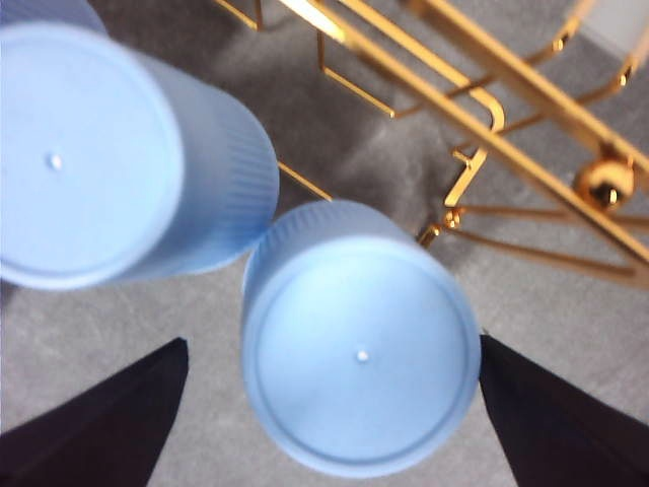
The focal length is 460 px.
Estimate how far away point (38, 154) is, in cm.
10.0
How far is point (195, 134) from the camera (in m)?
0.111
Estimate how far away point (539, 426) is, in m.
0.092
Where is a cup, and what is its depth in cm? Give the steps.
Position in the image: (361, 342)
Opposite edges: (243, 336), (479, 343)
Apparent size = √((479 − 243)² + (343 − 336)²) = 236 px
Real size ≈ 5.4 cm
Distance = focal length × real size ÷ apparent size = 460 × 5.4 ÷ 236 = 10.5 cm
